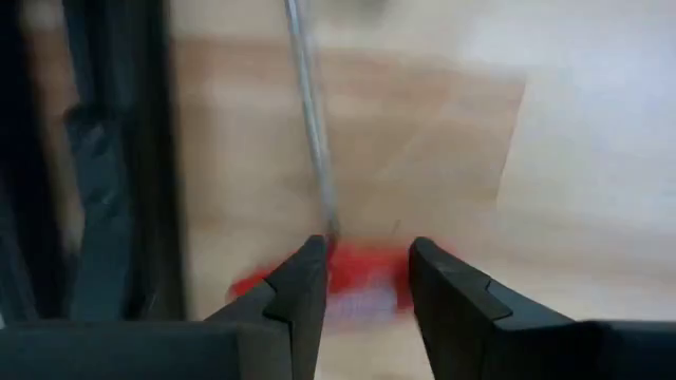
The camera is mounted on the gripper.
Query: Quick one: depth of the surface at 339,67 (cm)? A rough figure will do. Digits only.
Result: 11
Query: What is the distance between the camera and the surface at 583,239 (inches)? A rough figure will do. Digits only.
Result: 4
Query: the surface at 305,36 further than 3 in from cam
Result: Yep
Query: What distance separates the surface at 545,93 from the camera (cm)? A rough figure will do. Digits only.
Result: 10
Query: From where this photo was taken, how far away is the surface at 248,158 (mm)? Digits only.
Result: 123
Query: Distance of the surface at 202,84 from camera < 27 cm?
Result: Yep
